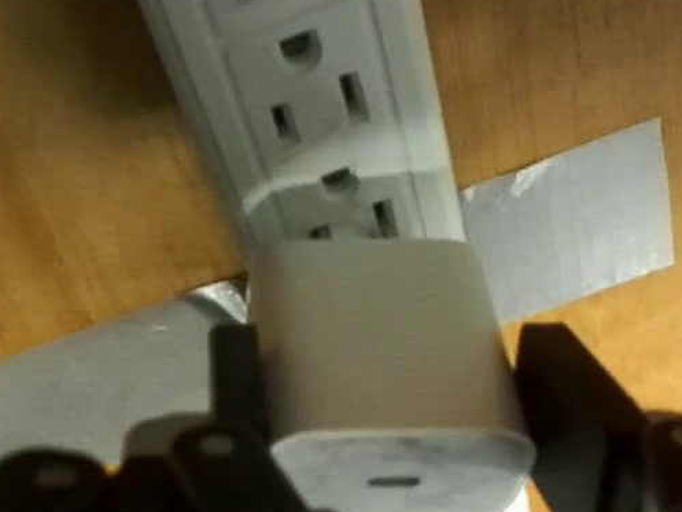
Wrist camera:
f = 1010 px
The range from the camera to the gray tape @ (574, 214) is 25.4cm.
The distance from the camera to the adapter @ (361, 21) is 17.4cm.
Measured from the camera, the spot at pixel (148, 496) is 11.9cm away.
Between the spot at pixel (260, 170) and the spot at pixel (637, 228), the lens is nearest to the spot at pixel (260, 170).
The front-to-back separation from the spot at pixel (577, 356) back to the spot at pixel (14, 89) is 3.8cm.
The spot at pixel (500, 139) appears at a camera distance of 23.4cm.
